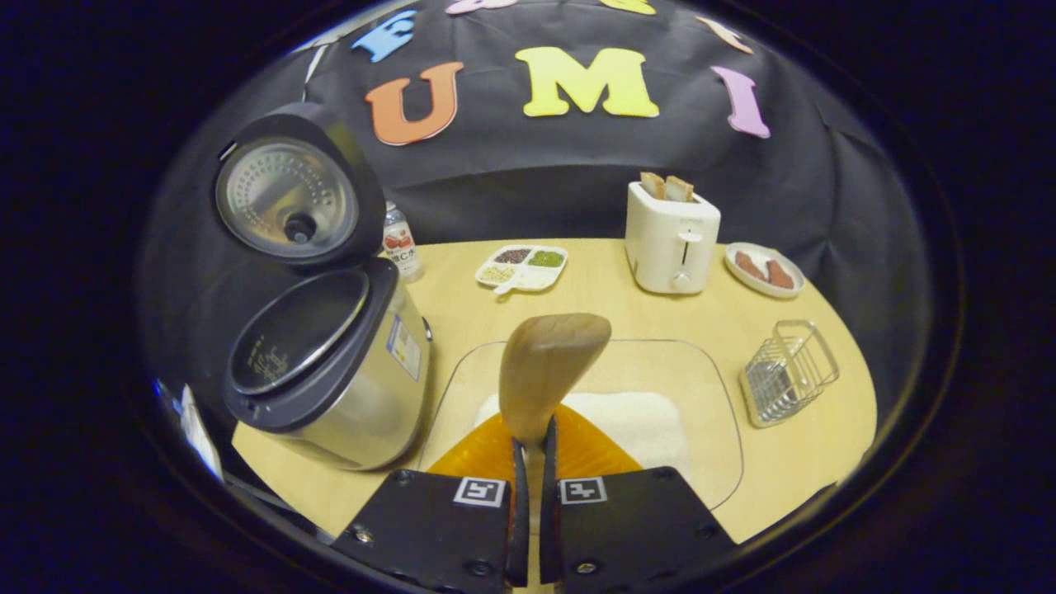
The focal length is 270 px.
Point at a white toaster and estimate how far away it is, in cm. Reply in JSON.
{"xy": [670, 238], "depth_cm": 33.3}
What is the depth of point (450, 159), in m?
0.597
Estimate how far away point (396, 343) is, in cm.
21.3
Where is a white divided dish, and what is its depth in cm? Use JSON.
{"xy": [522, 266], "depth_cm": 51.9}
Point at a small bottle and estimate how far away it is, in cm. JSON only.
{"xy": [401, 243], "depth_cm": 47.0}
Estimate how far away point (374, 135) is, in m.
0.497
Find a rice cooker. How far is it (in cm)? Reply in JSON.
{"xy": [331, 364], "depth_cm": 14.2}
